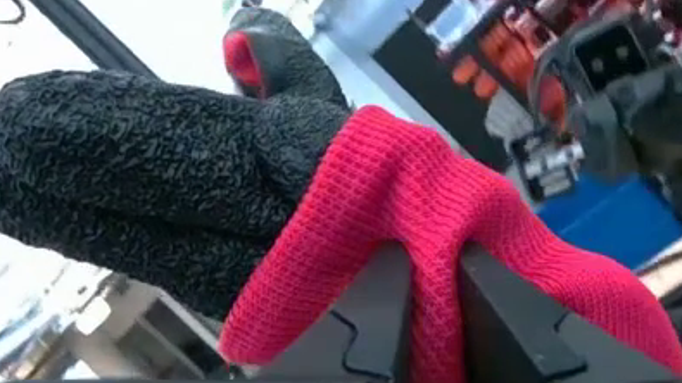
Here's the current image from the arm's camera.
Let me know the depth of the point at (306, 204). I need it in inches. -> approx. 4.0 inches
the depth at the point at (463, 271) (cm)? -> approx. 8.8 centimetres
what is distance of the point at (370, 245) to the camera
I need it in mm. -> approx. 100 millimetres
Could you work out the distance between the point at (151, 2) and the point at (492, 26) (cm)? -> approx. 241.6 centimetres
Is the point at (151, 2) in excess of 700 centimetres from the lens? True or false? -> false
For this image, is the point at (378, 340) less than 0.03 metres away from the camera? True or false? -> false
